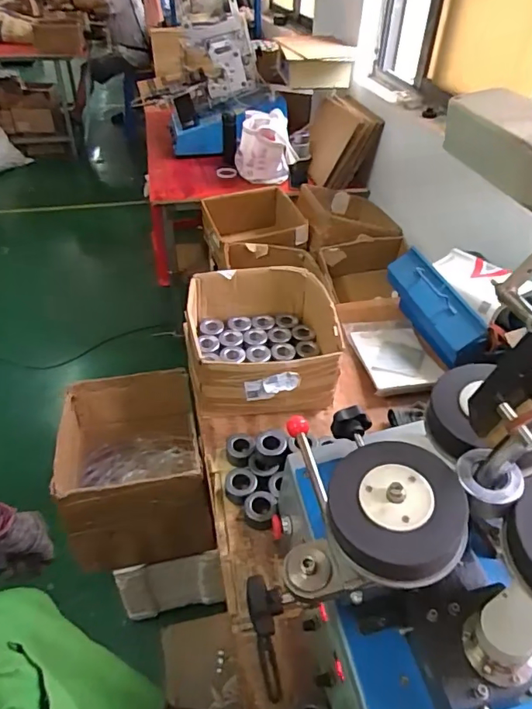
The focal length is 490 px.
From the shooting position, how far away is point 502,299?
1.156ft

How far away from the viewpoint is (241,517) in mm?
924

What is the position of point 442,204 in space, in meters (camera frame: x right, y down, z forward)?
(0.677, -0.577, 1.856)

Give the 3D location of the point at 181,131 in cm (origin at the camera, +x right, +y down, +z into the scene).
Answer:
(-36.3, -96.3, 207.0)

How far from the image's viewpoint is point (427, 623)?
550 mm

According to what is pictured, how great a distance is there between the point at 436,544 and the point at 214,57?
2.077 m

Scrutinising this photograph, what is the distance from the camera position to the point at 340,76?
1.884 m

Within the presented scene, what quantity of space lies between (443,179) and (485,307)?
894mm

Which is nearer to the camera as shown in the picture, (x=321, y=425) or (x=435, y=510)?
(x=435, y=510)

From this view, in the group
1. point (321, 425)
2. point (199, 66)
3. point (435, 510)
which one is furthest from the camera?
point (199, 66)

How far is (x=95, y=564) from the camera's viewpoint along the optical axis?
1.126m

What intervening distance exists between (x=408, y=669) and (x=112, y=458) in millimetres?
870

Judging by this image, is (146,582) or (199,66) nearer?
(146,582)

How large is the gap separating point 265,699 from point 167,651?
2.241 feet

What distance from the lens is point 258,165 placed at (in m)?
1.921

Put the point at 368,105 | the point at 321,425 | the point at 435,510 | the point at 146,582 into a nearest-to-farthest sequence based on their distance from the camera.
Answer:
the point at 435,510
the point at 321,425
the point at 146,582
the point at 368,105

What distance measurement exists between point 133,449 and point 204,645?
53.9 cm

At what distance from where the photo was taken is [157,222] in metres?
2.200

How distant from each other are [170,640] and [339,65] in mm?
2040

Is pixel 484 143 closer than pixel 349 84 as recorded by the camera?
Yes

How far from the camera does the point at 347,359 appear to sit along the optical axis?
124.3 centimetres

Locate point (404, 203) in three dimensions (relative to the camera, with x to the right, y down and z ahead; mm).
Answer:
(553, -604, 1931)

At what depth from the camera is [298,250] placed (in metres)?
1.671
